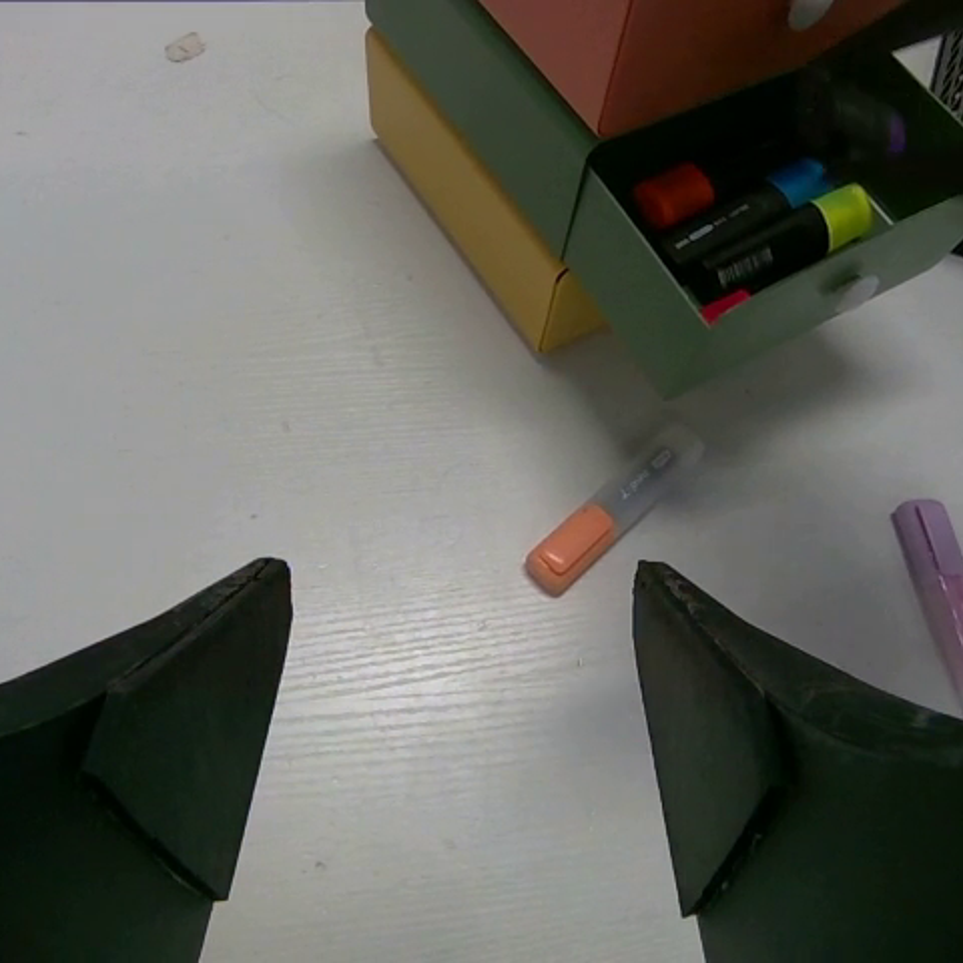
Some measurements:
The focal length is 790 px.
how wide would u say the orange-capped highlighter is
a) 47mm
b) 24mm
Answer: b) 24mm
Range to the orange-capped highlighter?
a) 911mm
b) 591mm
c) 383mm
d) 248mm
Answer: c) 383mm
